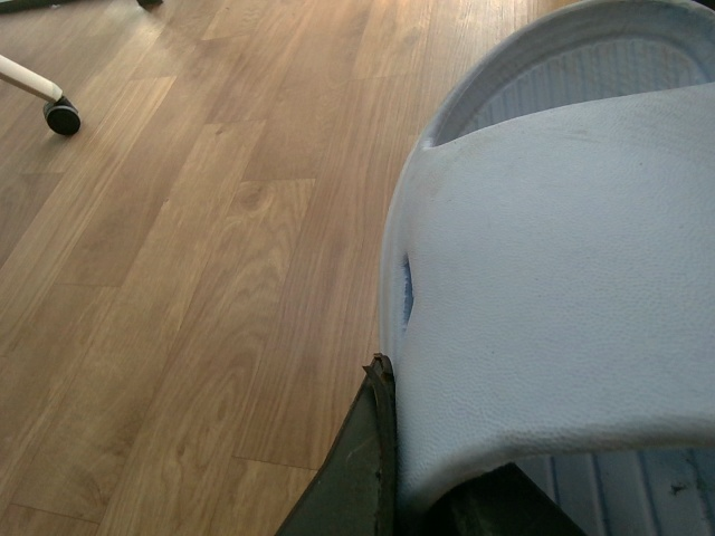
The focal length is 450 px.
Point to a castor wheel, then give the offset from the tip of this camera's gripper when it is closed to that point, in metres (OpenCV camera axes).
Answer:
(62,115), offset (-0.572, -0.323, 0.741)

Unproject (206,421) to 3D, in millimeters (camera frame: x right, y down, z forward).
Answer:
(-153, 151, 452)

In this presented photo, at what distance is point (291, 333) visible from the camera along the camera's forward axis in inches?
18.84

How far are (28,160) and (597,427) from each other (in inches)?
40.70

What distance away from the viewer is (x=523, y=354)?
0.204 ft

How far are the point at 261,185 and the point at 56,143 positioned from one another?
0.507 metres

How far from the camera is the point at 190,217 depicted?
623 mm

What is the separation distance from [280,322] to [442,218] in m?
0.422

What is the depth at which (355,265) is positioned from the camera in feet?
1.642

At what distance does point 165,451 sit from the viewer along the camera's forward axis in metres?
0.447

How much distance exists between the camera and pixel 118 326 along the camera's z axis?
55.4 centimetres

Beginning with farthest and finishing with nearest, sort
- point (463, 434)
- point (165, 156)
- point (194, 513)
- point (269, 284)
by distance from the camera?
point (165, 156) → point (269, 284) → point (194, 513) → point (463, 434)

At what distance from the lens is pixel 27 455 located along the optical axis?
0.492 metres

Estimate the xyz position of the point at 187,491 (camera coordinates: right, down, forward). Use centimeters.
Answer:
(-16.1, 20.7, 41.9)

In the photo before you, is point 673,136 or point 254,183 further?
point 254,183

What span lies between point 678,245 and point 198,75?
36.26 inches

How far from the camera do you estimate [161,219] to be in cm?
64.0

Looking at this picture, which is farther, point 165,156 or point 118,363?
point 165,156
